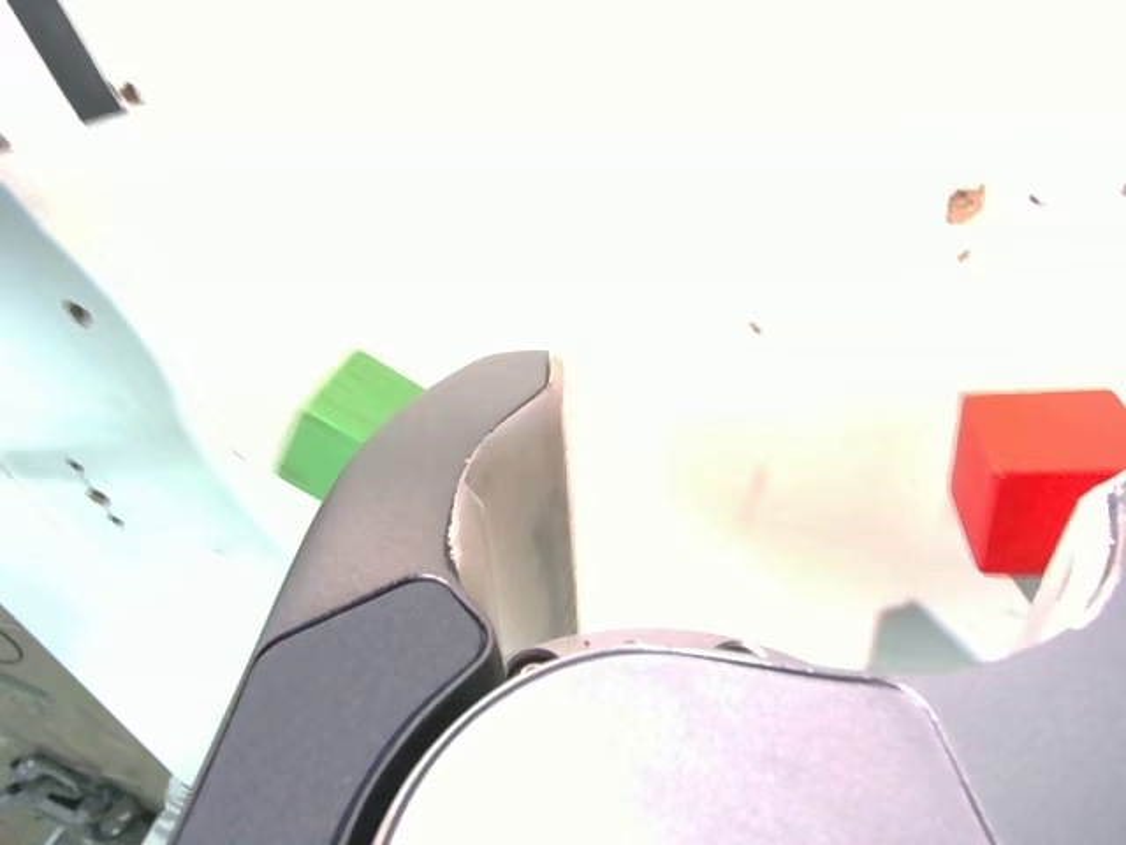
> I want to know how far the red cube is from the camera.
About 18.6 cm
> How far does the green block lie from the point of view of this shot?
About 24.7 cm
